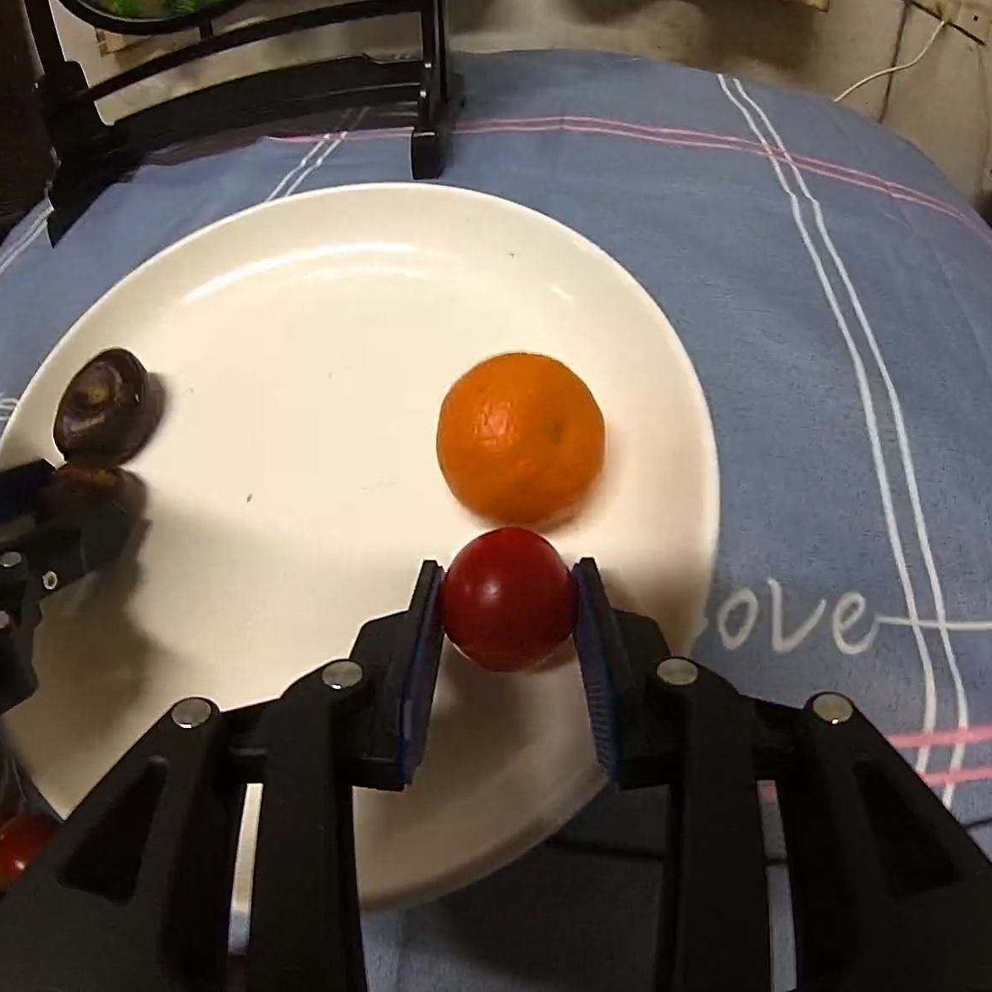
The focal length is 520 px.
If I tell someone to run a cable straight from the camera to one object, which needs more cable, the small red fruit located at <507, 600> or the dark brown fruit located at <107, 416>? the dark brown fruit
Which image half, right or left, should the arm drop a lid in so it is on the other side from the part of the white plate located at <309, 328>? right
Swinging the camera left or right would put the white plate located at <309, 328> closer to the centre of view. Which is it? left
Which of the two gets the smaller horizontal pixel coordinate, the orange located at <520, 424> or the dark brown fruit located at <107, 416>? the dark brown fruit
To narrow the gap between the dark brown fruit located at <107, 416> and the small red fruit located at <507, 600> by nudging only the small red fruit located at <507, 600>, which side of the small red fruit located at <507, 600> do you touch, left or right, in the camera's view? right
